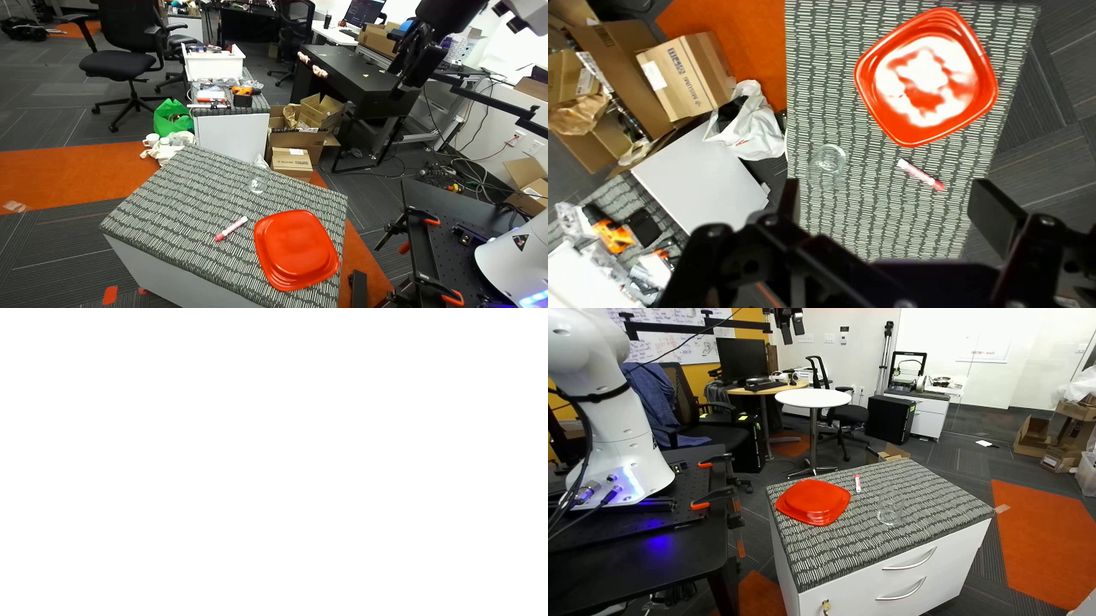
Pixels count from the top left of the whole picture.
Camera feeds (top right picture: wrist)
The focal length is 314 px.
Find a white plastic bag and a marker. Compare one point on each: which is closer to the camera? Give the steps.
White plastic bag: pixel (753, 124), depth ≈ 125.1 cm
Marker: pixel (920, 174), depth ≈ 73.6 cm
Depths: 73.6 < 125.1
Closer to the camera: marker
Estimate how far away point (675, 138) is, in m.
1.316
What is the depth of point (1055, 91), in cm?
113.2
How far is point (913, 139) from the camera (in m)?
0.697
